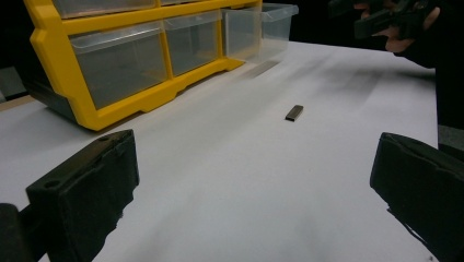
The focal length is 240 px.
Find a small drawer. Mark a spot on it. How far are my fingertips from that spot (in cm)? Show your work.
Where the fingertips would meet: pixel (252, 146), depth ~ 11.4 cm
Small drawer: pixel (118, 54), depth ~ 27.1 cm
Ahead = object depth - fingertip depth = 27.1 - 11.4 = 15.7 cm
Right of the fingertips ~ -14.0 cm
Down from the fingertips ~ -9.6 cm
Straight-line distance = sqrt(ahead**2 + right**2 + down**2) = sqrt(15.7**2 + (-14.0)**2 + (-9.6)**2) = 23.1 cm
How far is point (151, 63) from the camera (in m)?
0.313
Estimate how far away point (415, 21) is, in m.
0.284
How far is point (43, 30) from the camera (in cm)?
20.2
